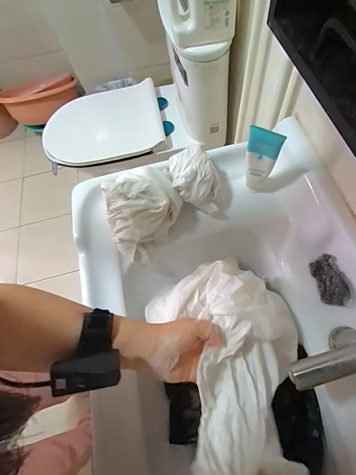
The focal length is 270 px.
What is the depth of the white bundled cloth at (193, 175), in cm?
51.8
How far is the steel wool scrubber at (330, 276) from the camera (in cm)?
45.8
